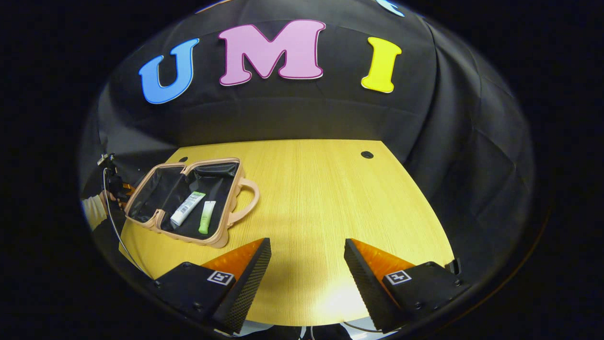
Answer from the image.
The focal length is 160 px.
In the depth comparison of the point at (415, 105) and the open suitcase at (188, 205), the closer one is the open suitcase at (188, 205).
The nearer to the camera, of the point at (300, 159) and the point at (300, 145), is the point at (300, 159).
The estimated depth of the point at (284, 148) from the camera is 25.7 in.
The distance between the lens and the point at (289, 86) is 18.5 in.
